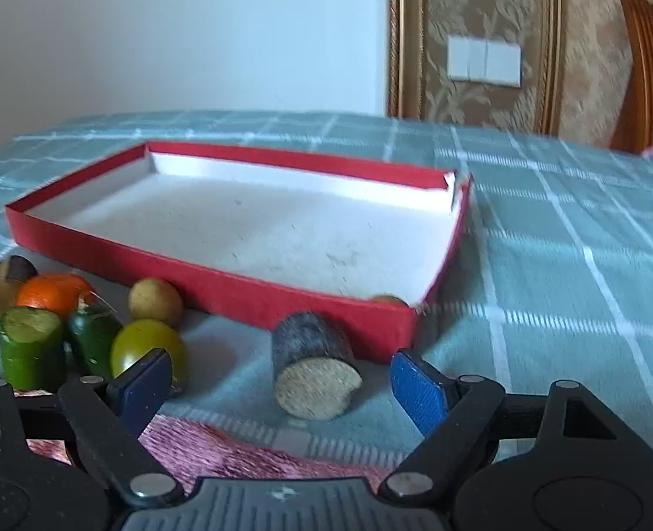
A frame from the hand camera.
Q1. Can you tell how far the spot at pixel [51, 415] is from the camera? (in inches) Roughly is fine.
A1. 3

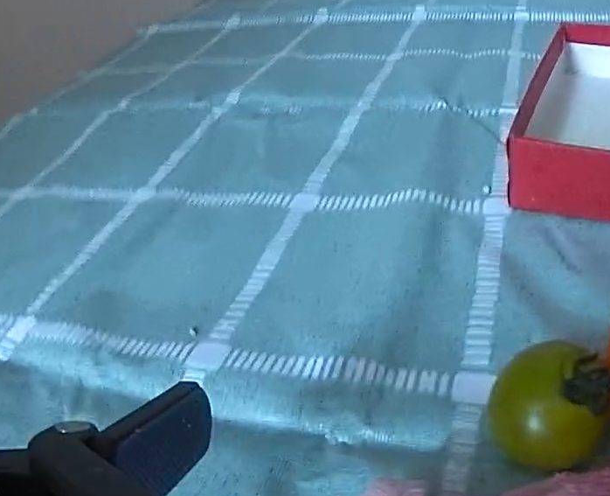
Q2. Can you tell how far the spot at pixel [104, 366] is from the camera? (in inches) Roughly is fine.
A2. 9

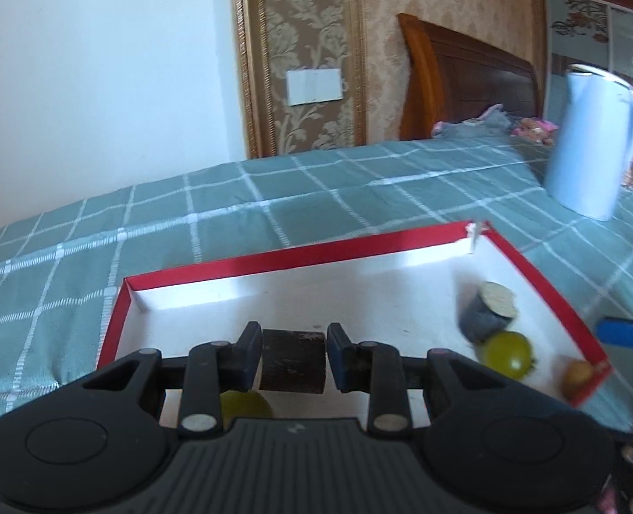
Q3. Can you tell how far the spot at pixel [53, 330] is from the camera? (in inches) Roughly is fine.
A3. 8

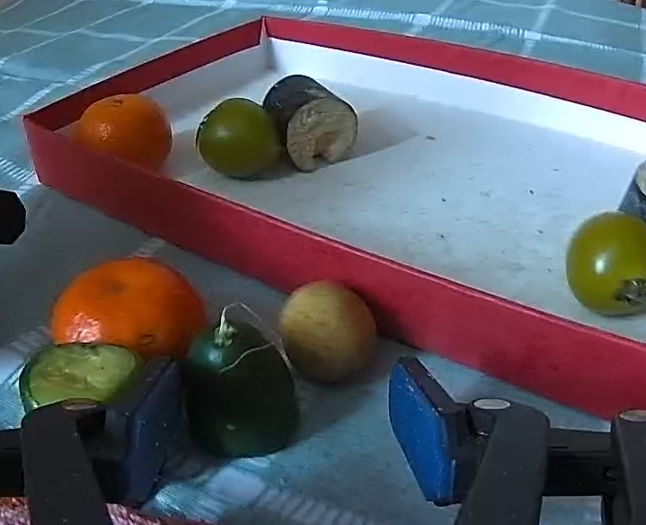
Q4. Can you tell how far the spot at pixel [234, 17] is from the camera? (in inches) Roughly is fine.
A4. 21

